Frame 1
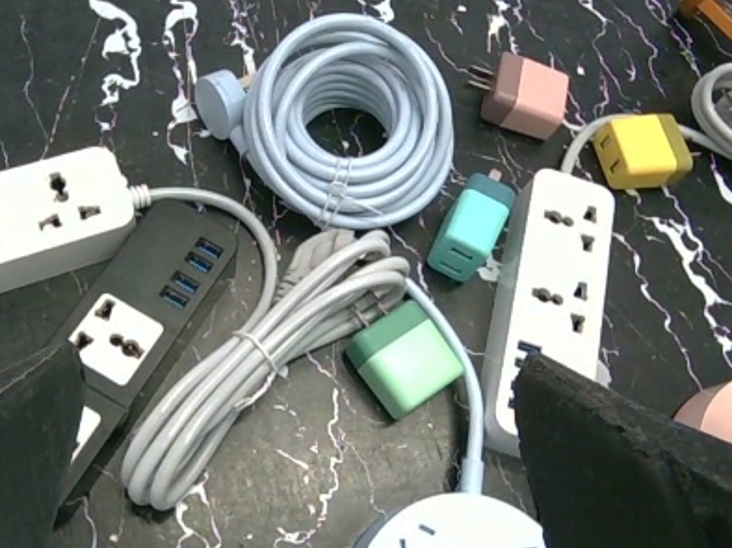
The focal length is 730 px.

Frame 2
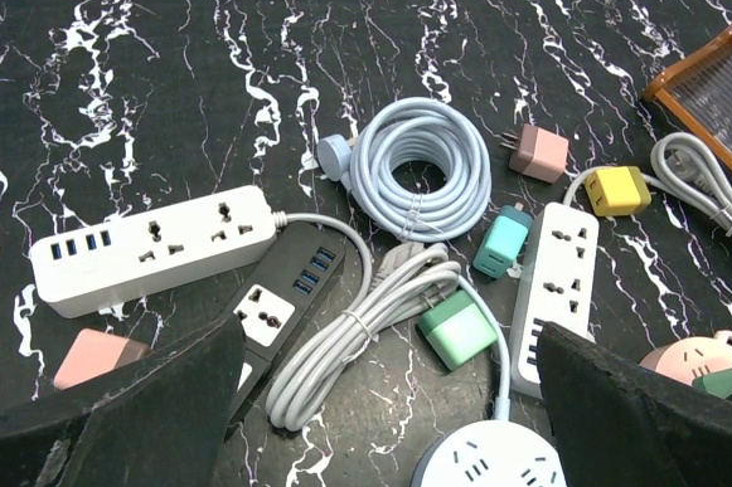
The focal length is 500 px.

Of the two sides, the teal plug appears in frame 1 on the right.
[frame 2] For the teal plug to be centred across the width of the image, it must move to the left.
